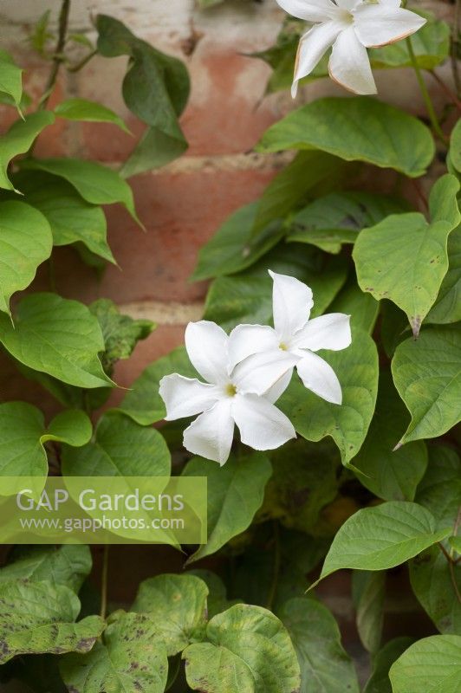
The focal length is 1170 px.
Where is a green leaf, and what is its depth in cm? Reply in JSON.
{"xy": [379, 58], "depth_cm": 59.1}
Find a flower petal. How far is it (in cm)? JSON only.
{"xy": [314, 49], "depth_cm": 51.2}
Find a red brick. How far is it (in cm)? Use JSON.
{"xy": [163, 237], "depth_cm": 63.5}
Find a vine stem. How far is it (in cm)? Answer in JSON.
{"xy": [425, 93], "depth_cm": 58.3}
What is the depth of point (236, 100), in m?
0.633
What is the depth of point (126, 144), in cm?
63.4
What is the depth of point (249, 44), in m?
0.632
